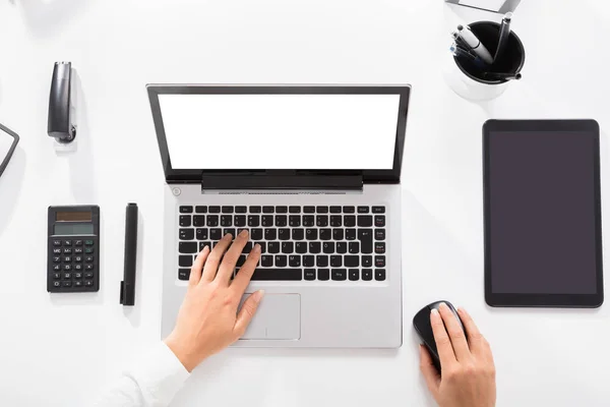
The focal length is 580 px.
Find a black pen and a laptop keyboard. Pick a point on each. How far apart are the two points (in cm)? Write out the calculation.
Black pen: at (129, 255), depth ≈ 80.4 cm
Laptop keyboard: at (292, 240), depth ≈ 79.5 cm
Gap across the image ≈ 22.6 cm
Depth gap = 80.4 − 79.5 = 0.9 cm
Straight-line distance = √(gap across the image² + depth gap²) = √(22.6² + 0.9²) = 22.6 cm
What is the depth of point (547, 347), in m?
0.80
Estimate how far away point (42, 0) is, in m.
0.85
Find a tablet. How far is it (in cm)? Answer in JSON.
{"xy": [542, 214], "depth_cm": 79.3}
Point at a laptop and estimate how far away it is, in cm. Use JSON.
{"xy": [290, 202], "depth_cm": 80.0}
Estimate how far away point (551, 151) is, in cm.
79.9
